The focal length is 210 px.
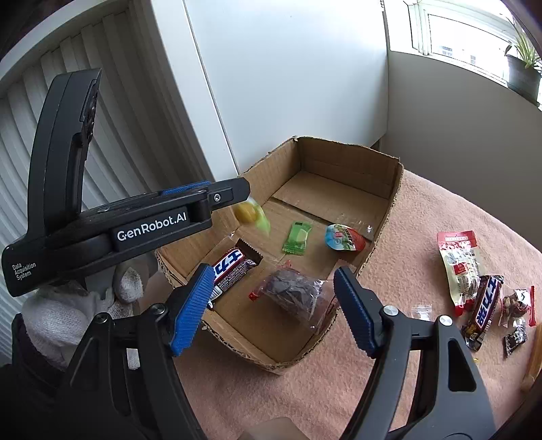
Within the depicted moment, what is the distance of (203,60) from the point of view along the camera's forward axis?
18.0cm

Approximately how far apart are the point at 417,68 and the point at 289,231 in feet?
2.106

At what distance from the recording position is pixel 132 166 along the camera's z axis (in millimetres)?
288

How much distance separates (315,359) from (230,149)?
0.263 m

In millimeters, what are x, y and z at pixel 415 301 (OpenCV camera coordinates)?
(138, 85, 154)

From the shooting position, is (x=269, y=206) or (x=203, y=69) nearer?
(x=203, y=69)

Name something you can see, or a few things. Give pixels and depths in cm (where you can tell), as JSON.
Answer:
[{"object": "box", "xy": [383, 220]}, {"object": "red-and-white packet", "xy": [459, 264]}, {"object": "green wafer packet", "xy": [296, 237], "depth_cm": 23.3}, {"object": "red jelly cup", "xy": [344, 237], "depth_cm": 20.0}]

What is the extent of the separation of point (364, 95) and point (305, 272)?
0.485m

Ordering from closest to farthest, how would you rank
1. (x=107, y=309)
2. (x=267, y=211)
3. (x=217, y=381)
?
1. (x=107, y=309)
2. (x=217, y=381)
3. (x=267, y=211)

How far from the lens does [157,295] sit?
0.712 feet

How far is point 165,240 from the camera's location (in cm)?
7.6

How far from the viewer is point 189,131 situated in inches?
8.65

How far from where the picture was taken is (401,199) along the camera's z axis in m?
0.246

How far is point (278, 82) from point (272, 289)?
0.910ft

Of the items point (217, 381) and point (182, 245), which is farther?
point (182, 245)

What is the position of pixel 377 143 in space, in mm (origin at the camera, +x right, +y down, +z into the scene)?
(391, -263, 676)

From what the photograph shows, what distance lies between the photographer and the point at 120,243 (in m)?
0.062

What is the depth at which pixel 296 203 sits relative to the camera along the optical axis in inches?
10.71
